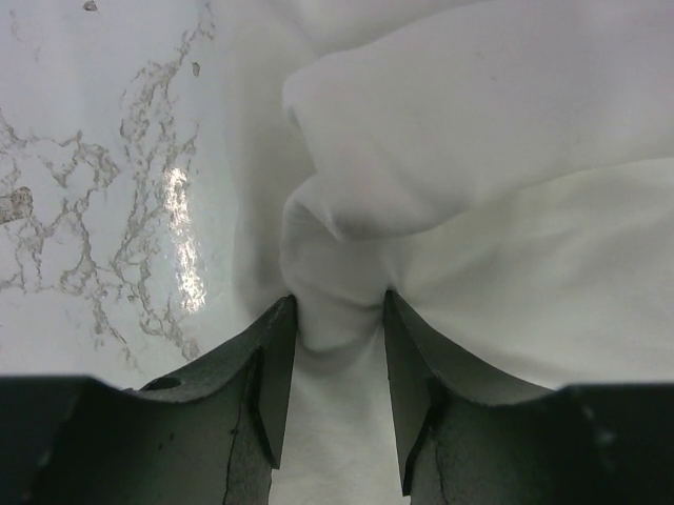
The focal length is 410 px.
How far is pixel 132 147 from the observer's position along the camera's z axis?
0.131 metres

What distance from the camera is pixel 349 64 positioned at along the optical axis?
0.125m

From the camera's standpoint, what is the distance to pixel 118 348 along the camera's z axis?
0.150 metres

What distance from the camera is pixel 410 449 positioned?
94 millimetres

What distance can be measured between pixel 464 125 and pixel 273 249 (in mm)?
74

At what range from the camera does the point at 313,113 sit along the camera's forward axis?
128mm

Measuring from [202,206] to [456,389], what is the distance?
0.104 meters

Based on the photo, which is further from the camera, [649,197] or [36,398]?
[649,197]

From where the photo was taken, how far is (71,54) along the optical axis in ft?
0.401

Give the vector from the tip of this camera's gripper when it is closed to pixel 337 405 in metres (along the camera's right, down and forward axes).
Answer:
(0.000, 0.041, 0.011)

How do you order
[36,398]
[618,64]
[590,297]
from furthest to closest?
[590,297], [618,64], [36,398]

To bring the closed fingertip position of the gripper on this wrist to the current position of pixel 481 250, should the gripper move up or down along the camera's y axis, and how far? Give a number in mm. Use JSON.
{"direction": "up", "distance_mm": 20}

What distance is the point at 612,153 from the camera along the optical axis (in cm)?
12.9

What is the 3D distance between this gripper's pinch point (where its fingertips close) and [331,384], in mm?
33

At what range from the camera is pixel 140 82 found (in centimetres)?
12.7

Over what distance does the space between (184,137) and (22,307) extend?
0.272 feet

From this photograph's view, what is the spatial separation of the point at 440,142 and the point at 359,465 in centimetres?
13.1

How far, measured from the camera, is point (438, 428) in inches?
2.62

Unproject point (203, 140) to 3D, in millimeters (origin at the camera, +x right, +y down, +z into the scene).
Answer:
(-45, -37, 133)

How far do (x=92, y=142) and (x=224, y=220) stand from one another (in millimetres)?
47

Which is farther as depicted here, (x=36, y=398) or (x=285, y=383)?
(x=285, y=383)

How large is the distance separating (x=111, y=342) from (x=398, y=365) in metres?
0.105

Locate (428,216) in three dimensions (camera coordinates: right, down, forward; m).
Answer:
(0.027, -0.012, 0.134)

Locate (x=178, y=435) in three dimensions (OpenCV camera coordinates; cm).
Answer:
(-2.0, 2.2, 5.0)

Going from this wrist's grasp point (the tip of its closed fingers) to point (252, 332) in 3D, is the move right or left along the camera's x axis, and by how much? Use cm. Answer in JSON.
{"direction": "left", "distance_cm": 2.2}

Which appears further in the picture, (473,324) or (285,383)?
(473,324)

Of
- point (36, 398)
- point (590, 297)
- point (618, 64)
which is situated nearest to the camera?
point (36, 398)
